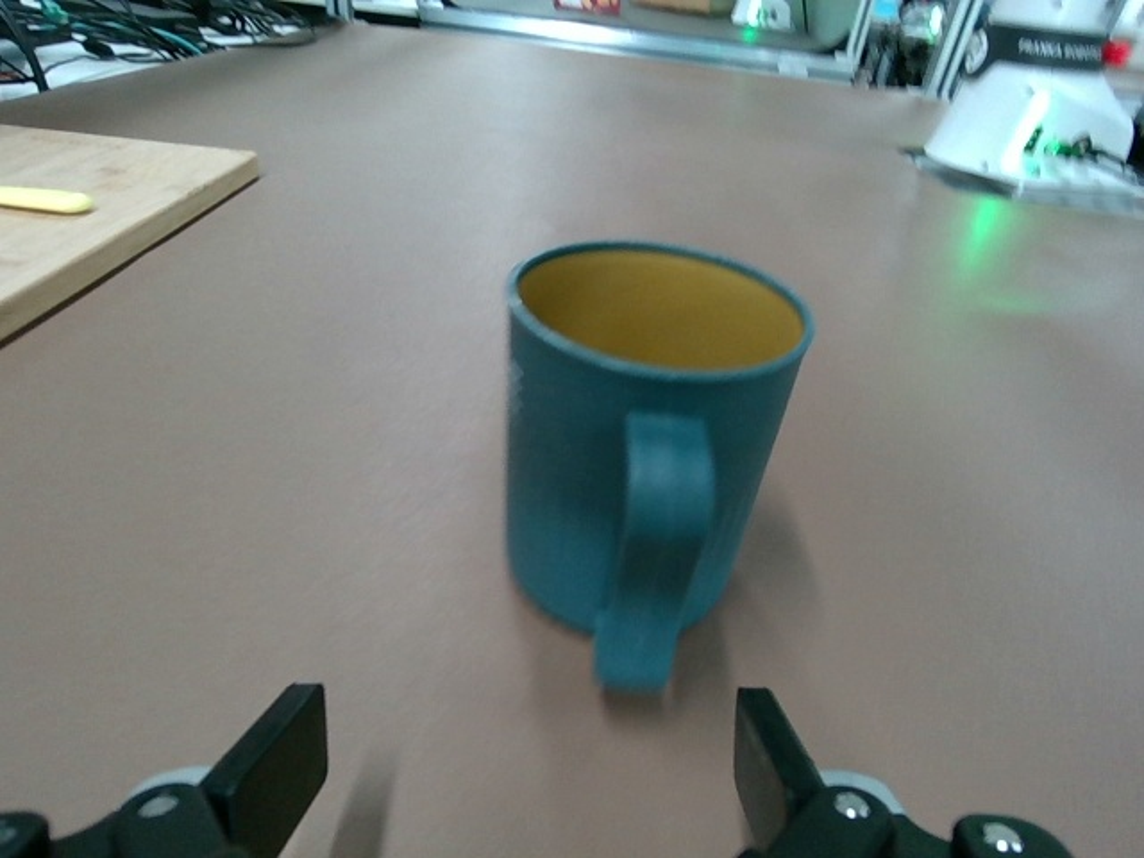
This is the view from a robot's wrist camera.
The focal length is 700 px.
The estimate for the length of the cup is 120 millimeters.
